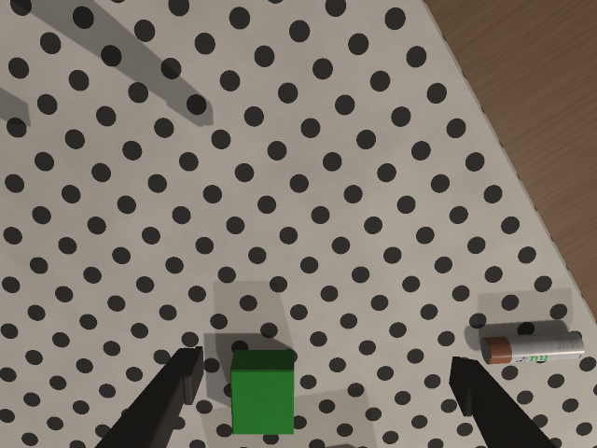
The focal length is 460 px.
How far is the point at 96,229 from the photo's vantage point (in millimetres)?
240

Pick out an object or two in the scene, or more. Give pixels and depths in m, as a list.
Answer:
- block (262, 392): 0.244 m
- battery (532, 347): 0.246 m

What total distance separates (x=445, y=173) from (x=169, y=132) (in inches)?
5.46

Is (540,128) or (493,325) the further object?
(540,128)

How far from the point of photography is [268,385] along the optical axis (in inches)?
9.54

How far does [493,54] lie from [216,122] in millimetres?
721

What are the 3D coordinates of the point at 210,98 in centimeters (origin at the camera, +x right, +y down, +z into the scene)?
(-4.2, -6.0, 22.2)

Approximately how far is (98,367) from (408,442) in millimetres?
187

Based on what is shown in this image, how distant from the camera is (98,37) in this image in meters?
0.214

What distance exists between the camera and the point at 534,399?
0.270 m

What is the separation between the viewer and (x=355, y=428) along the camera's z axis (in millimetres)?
275

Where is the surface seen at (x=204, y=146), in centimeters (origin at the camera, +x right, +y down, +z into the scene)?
(-4.6, -3.8, 22.9)

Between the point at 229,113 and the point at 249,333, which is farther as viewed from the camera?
the point at 249,333

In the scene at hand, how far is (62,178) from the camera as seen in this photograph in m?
0.232

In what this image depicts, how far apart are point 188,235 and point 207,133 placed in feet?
0.177

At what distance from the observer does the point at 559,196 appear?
862 mm

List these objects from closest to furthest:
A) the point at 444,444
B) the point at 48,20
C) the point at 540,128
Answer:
the point at 48,20 < the point at 444,444 < the point at 540,128

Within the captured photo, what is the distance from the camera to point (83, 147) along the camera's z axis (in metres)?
0.228
